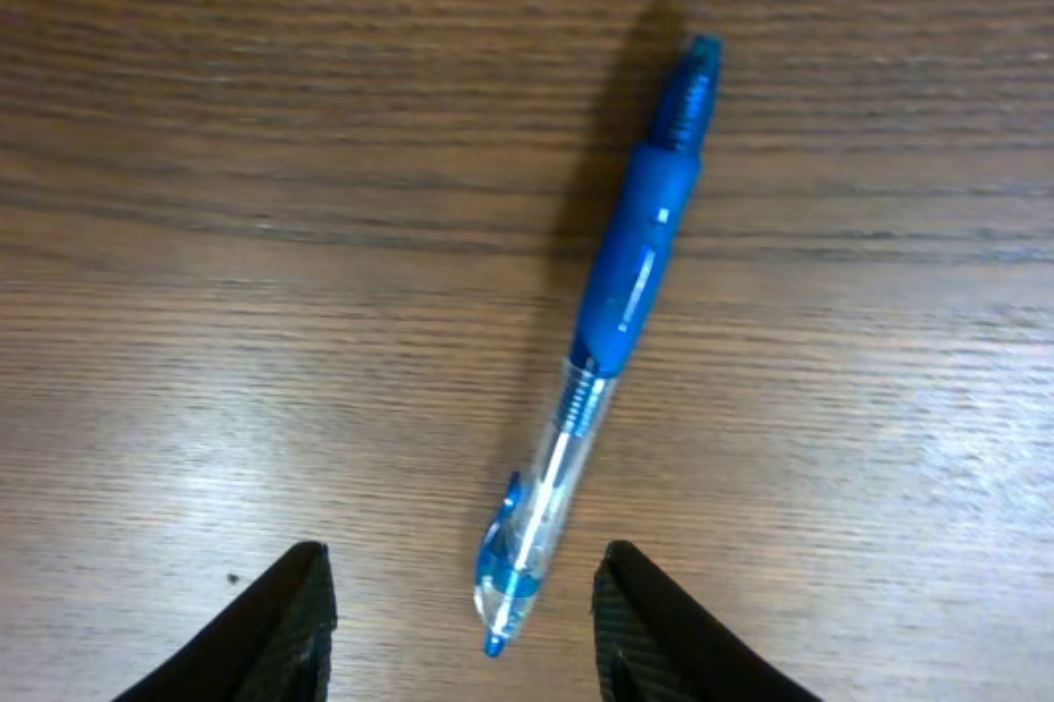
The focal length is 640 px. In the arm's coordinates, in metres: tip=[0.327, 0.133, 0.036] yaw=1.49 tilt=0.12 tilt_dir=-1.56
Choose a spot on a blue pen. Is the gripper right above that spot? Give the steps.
Blue pen: at (524, 533)
Going straight down, the gripper lands at: (497, 408)
Error right in the picture ≈ 0.007 m
Error up in the picture ≈ -0.029 m
Picture right, in the arm's axes = (cos(yaw), sin(yaw)) = (cos(1.49), sin(1.49)) = (0.081, 0.997)
Picture up, in the arm's axes = (-sin(yaw), cos(yaw)) = (-0.997, 0.081)
Move = error right × picture right + error up × picture up = 0.007 × (0.081, 0.997) + (-0.029) × (-0.997, 0.081) = (0.029, 0.005) m
New position = tip + move = (0.327, 0.133) + (0.029, 0.005) = (0.356, 0.138) m
Distance to move = √(0.029² + 0.005²) = 0.029 m
Lined up (within 0.02 m)? 0.029 ≥ 0.02, so no
